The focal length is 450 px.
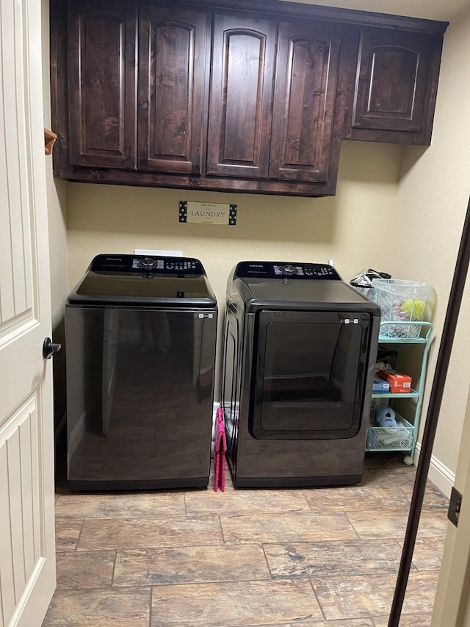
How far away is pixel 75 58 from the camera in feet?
7.00

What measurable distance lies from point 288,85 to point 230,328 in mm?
1307

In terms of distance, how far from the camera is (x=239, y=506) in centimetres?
209

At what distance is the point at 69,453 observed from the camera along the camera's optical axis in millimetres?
2055

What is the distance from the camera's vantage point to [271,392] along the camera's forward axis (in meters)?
2.14

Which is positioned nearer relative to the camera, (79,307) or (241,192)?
(79,307)

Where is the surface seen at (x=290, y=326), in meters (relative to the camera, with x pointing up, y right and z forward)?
(-0.06, 0.26, 2.09)

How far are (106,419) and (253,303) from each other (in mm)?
848

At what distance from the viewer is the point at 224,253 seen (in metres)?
2.74

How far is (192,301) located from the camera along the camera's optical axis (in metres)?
2.01

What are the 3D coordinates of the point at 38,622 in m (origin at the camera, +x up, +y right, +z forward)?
(-0.92, -0.59, 1.35)

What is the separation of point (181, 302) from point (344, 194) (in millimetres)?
1361

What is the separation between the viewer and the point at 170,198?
2.64m

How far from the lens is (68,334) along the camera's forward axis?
6.44ft

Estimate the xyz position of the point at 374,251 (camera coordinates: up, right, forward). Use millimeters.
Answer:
(390, 881, 2861)

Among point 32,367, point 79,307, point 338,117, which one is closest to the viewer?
point 32,367

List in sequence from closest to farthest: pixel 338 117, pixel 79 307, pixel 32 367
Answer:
pixel 32 367
pixel 79 307
pixel 338 117

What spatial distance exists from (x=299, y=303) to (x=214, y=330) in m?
0.41

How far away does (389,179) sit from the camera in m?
2.79

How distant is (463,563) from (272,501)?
1.69m

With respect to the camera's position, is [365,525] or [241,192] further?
[241,192]

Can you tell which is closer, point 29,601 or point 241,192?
point 29,601

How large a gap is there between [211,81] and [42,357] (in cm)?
165
